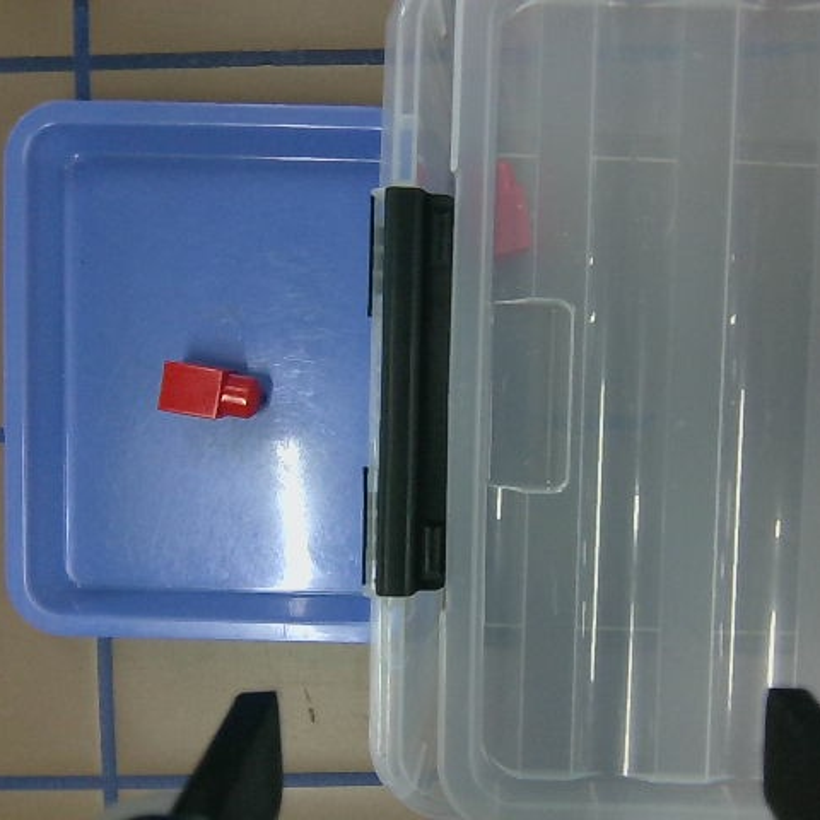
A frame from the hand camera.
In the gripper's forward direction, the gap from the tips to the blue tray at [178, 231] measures 14.5 inches.
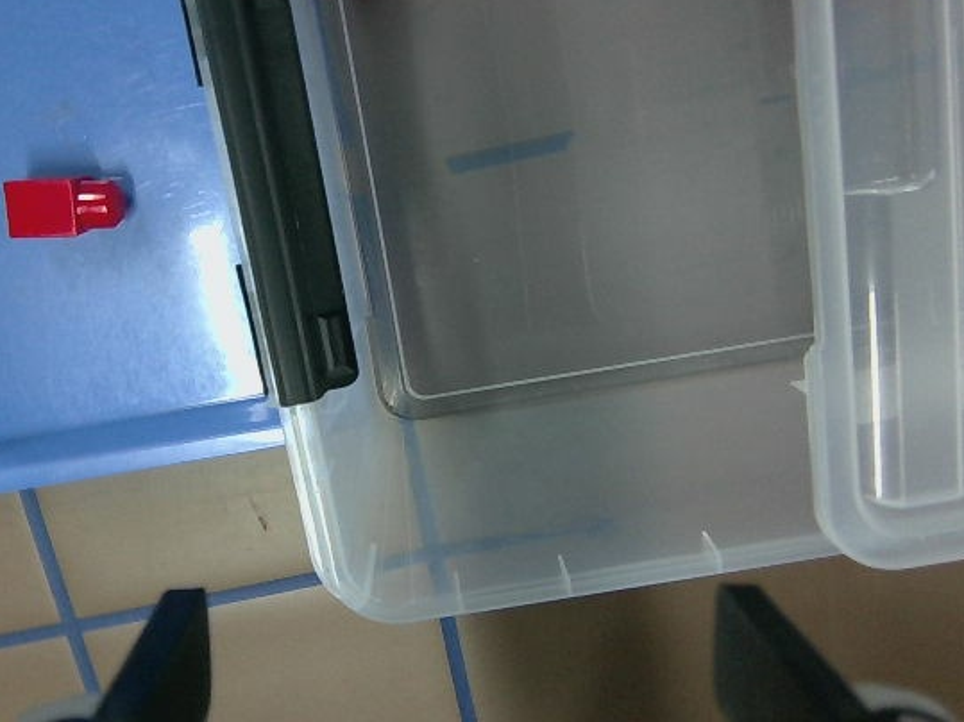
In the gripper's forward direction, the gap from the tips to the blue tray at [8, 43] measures 12.4 inches.
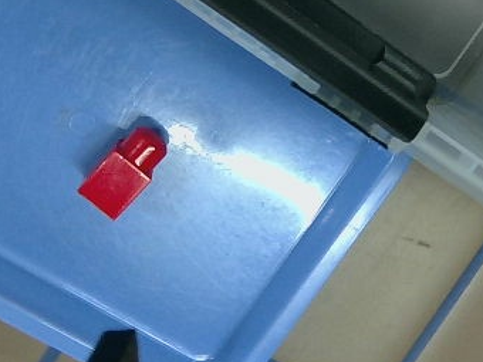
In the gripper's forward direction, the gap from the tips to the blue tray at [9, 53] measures 10.7 inches.
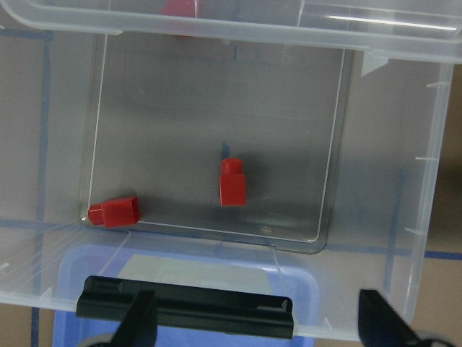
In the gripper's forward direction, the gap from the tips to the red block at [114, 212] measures 8.8 inches.
